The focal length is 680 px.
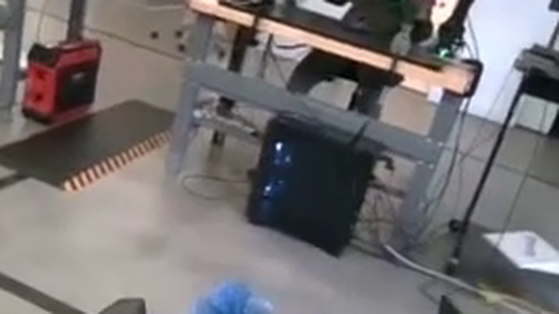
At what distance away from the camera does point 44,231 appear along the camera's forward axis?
8.067 feet

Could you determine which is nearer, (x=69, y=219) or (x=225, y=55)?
(x=69, y=219)

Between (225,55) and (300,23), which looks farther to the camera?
(225,55)

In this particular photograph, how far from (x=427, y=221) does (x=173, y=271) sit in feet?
4.59

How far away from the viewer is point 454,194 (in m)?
3.68

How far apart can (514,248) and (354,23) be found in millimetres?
1265

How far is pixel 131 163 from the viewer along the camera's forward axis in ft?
10.85

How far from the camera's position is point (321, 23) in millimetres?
3113

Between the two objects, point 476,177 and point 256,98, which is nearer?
point 256,98

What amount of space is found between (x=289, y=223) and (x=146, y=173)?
75.0 cm

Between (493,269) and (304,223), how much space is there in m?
0.89

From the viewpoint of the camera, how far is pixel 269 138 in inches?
117.45

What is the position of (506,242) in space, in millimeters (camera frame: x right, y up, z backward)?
(1052, -404, -3229)

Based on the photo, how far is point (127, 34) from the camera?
518.0 centimetres

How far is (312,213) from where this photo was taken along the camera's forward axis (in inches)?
116.48

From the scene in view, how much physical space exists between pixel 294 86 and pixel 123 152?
3.016 ft

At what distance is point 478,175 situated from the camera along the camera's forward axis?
12.746 feet

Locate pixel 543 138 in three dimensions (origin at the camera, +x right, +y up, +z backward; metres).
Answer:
(1.929, 0.126, -5.168)

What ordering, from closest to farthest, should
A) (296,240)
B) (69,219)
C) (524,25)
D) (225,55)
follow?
1. (69,219)
2. (296,240)
3. (225,55)
4. (524,25)

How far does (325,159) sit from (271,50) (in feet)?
2.56

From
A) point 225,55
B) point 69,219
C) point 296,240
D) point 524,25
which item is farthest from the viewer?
point 524,25

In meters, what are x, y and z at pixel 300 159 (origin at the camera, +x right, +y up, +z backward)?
(0.082, -0.013, -2.922)

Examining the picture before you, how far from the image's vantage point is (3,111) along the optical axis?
3468 millimetres
